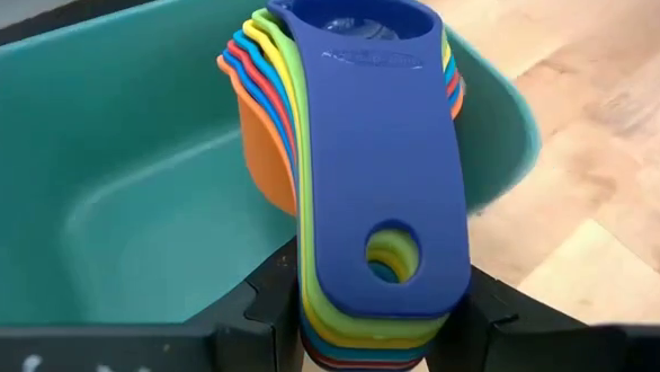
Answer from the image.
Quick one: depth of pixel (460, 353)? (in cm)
7
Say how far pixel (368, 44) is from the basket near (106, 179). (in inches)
7
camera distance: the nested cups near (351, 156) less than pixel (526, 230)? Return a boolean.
True
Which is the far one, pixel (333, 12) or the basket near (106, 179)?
basket near (106, 179)
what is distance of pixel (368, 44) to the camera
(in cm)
10
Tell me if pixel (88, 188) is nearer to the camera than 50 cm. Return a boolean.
True
